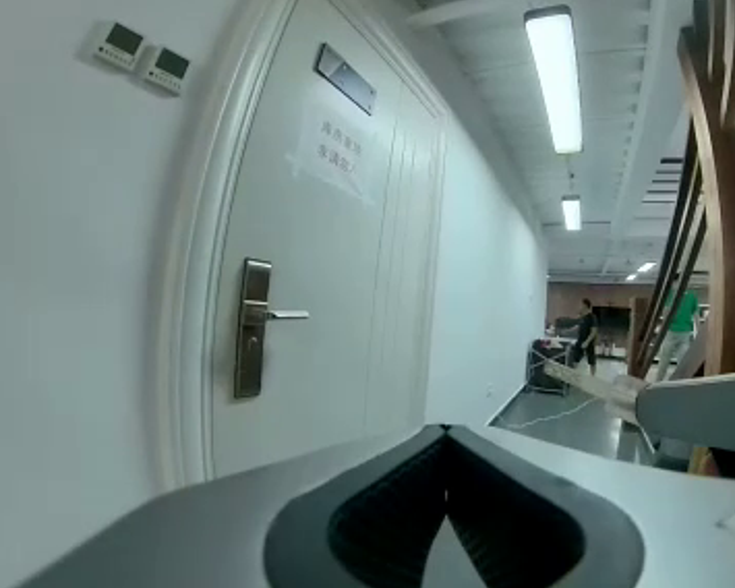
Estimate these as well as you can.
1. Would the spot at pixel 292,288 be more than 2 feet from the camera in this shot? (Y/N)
Y
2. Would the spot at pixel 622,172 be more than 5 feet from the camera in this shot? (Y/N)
Y
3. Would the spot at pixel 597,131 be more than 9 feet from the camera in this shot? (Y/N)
N
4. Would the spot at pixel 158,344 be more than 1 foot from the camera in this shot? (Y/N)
Y
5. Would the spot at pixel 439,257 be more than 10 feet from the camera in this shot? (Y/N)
N
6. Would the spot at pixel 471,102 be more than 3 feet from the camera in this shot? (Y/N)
Y
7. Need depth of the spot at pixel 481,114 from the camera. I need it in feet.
5.9
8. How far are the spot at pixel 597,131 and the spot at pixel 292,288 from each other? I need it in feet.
7.8
